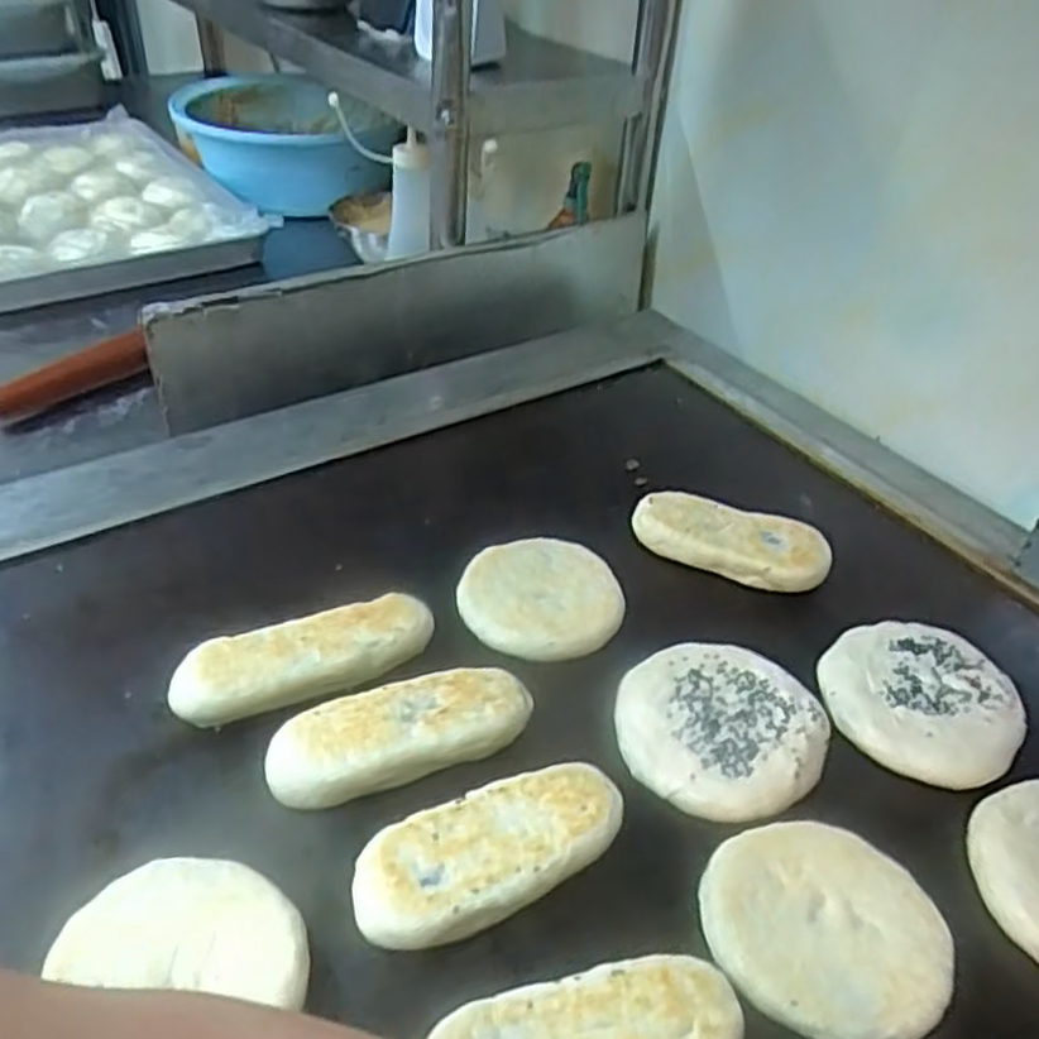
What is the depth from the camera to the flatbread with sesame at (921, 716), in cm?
57.2
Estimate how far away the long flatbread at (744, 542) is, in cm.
67.6
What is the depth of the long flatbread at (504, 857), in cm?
46.7
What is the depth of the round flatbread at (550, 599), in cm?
62.1
